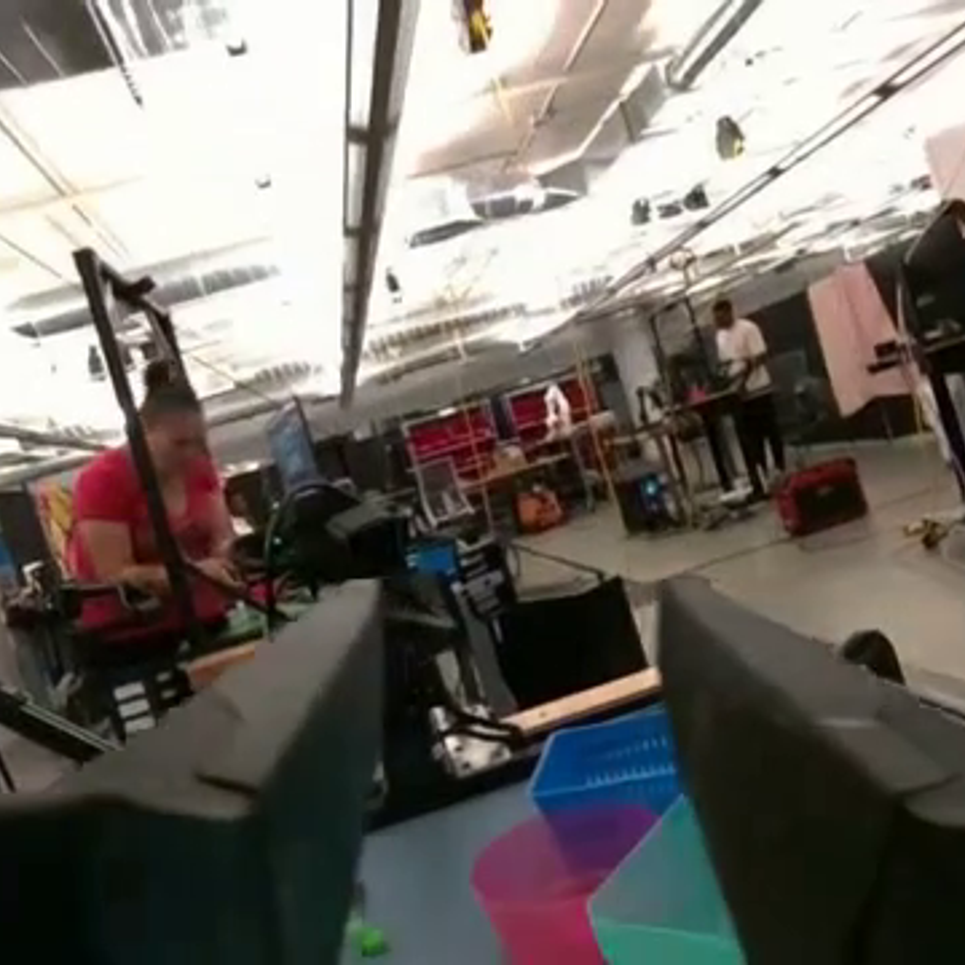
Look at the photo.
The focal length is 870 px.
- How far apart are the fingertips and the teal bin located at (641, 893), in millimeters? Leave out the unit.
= 378
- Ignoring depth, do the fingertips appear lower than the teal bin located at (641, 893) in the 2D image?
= no
